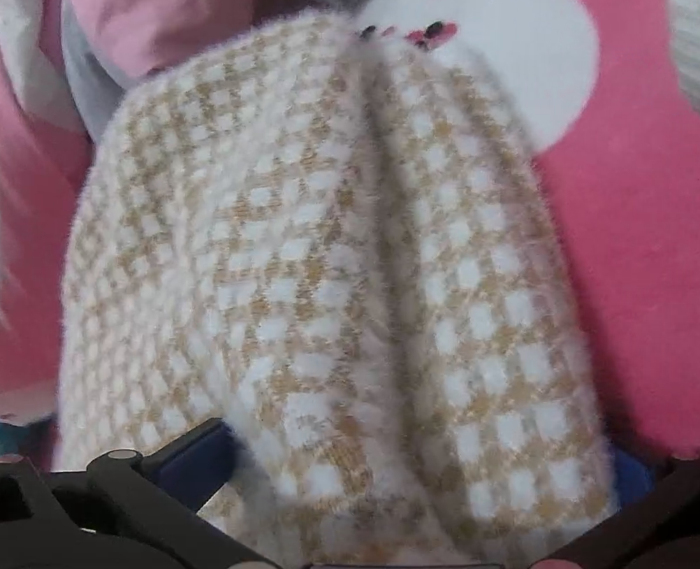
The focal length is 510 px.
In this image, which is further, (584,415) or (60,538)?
(584,415)

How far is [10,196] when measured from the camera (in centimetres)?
35.9

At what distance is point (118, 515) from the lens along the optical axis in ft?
0.25

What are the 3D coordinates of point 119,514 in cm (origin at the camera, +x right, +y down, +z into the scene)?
(-3.9, 3.7, 7.5)

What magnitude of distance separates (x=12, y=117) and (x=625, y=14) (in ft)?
1.29

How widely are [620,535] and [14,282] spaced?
1.564 ft

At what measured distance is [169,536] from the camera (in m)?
0.07

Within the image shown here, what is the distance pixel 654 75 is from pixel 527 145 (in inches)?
1.73

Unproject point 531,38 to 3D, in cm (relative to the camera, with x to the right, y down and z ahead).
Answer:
(5.6, -7.9, 15.0)

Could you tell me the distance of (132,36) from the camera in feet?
0.77

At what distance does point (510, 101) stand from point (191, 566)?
0.15 meters

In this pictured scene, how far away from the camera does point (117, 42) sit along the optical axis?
9.29 inches

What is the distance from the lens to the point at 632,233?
0.379 feet

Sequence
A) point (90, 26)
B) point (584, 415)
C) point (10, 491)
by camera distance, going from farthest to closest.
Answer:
point (90, 26) → point (584, 415) → point (10, 491)

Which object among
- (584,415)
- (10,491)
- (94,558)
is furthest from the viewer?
(584,415)

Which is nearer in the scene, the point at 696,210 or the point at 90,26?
the point at 696,210

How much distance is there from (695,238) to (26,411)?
62.2cm

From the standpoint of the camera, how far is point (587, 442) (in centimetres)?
10.4

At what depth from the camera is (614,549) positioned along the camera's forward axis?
6.0 cm

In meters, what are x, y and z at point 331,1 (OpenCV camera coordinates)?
(-0.012, -0.144, 0.244)

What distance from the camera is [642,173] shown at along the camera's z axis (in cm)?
11.4
